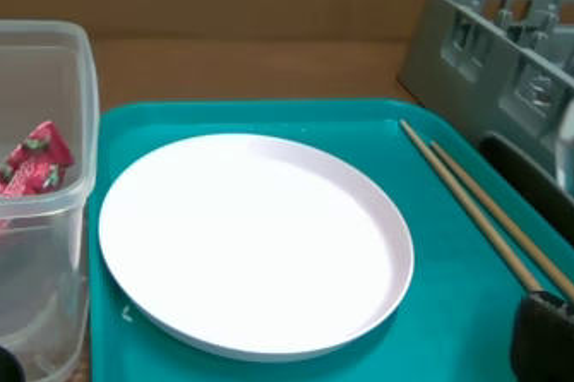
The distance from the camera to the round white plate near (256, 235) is 34.7 cm.
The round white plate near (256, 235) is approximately 17.9 cm in width.
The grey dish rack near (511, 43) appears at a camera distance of 43.9 cm.
